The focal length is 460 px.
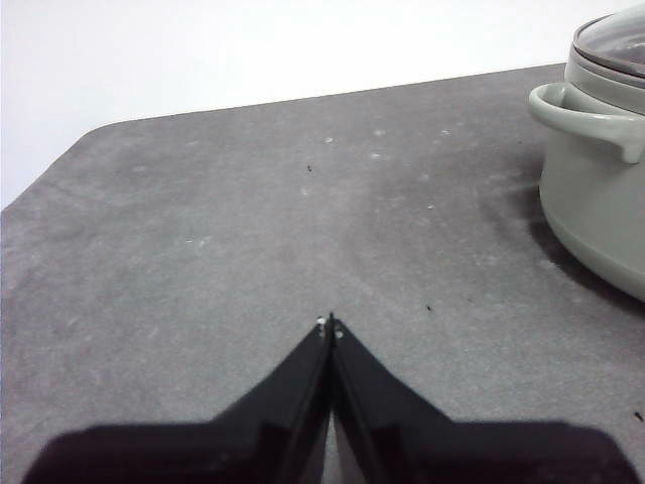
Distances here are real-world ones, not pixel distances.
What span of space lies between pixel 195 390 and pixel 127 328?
8.8 centimetres

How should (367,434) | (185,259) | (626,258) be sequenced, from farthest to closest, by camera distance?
(185,259), (626,258), (367,434)

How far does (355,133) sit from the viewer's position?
0.594 meters

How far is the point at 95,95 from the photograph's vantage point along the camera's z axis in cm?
73.5

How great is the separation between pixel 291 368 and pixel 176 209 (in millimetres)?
412

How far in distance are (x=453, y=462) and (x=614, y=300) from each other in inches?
11.81

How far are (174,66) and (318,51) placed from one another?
0.747 feet

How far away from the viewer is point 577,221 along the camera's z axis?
29.2cm

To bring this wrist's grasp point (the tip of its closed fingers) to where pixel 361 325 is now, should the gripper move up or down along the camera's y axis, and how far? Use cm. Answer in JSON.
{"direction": "down", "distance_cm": 2.9}

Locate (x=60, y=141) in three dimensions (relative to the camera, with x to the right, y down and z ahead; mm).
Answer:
(-447, -168, 765)

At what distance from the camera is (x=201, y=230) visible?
0.435m

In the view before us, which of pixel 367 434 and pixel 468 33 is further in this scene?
pixel 468 33

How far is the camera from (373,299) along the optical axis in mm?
327

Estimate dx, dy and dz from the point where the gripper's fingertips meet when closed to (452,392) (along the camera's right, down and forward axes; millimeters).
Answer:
(69, 57, 125)

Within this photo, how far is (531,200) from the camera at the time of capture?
1.348ft

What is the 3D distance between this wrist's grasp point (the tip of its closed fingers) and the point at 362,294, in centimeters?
20.3

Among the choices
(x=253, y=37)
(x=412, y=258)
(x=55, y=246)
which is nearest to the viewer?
(x=412, y=258)

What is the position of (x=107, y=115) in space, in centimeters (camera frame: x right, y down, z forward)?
(-36.4, -20.8, 75.3)

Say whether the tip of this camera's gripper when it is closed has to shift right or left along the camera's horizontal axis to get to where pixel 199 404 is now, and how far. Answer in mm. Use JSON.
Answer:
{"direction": "left", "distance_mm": 77}

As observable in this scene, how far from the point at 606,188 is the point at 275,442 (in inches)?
10.47

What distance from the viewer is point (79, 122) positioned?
2.474ft

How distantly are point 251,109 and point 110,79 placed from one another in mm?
224

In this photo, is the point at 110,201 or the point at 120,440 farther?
the point at 110,201

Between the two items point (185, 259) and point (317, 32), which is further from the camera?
point (317, 32)

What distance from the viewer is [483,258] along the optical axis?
35.2cm

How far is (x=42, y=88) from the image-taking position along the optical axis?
71.9cm

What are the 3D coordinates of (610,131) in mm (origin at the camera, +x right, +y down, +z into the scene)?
(143, -57, 234)
